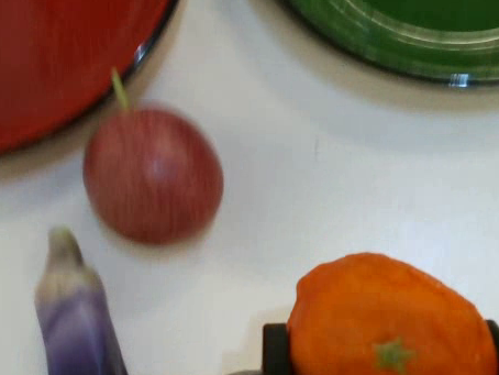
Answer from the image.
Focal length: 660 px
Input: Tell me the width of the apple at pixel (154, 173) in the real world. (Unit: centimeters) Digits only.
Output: 6.1
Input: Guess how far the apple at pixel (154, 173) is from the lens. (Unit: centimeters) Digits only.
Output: 28.4
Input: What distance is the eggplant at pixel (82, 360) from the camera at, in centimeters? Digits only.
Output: 28.5
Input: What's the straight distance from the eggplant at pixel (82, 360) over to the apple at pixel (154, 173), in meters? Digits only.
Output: 0.086
